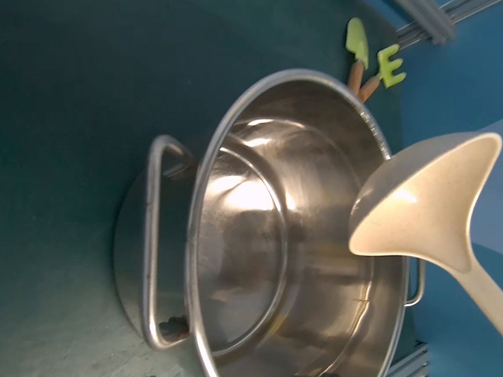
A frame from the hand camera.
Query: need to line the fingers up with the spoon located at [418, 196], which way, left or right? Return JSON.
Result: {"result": "right"}
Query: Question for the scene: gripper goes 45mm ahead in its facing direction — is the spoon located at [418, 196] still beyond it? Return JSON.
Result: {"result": true}
